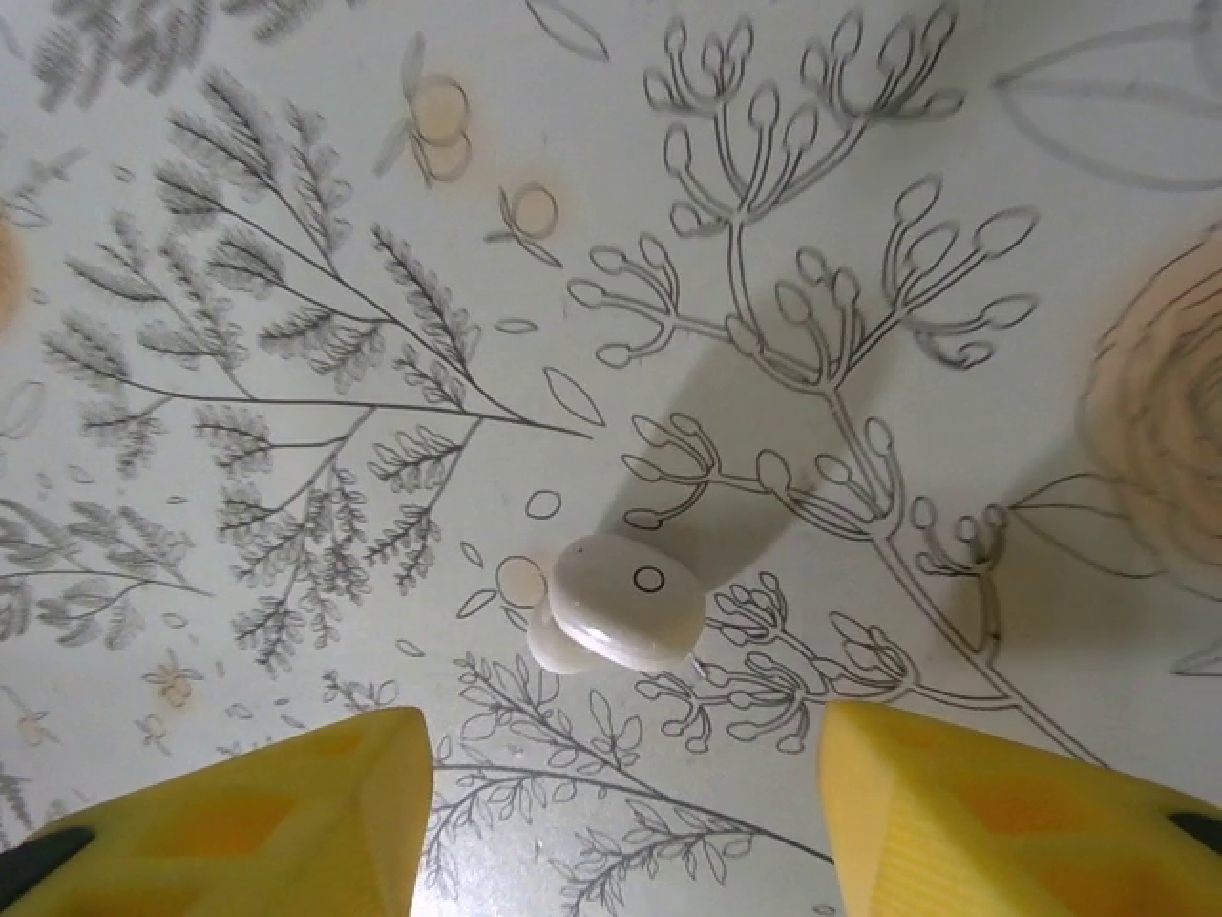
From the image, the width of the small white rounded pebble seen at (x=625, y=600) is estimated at 0.021 m.
